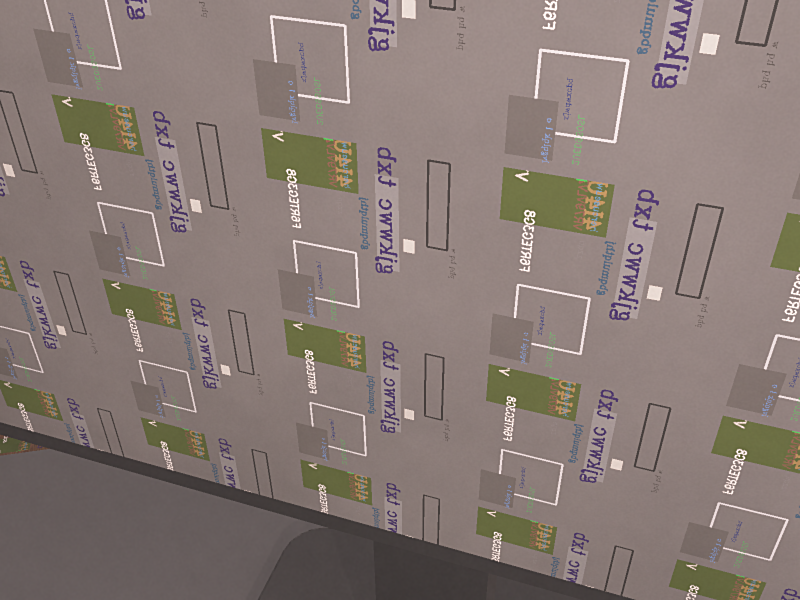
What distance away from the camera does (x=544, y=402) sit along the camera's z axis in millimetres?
306

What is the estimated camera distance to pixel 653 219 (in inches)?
9.81

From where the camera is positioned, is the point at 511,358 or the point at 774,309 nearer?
the point at 774,309

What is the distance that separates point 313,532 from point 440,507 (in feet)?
0.694

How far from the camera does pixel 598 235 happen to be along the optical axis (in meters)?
0.258

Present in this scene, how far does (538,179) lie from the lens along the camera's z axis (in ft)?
0.832

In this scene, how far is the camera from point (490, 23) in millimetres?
230

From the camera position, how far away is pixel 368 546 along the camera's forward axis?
54.2cm

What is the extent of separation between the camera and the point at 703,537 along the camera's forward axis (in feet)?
1.051

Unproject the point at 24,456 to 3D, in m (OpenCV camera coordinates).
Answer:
(-0.262, 0.109, 0.614)

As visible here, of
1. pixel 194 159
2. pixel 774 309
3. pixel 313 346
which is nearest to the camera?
pixel 774 309

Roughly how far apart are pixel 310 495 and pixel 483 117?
204mm

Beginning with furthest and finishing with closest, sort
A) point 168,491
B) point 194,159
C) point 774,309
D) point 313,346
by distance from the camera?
point 168,491
point 313,346
point 194,159
point 774,309

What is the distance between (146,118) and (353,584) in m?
0.331

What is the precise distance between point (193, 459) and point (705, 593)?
0.223m

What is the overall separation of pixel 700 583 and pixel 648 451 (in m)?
0.071

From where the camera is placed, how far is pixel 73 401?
0.402 m

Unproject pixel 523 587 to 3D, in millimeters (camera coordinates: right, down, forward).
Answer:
(73, 170, 518)

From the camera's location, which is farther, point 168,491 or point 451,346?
point 168,491

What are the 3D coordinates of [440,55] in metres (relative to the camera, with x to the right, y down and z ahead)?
(0.011, -0.067, 0.240)

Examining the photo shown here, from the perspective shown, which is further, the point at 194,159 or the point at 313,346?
the point at 313,346

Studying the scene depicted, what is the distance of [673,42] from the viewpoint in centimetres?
21.8

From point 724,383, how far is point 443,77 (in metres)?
0.129
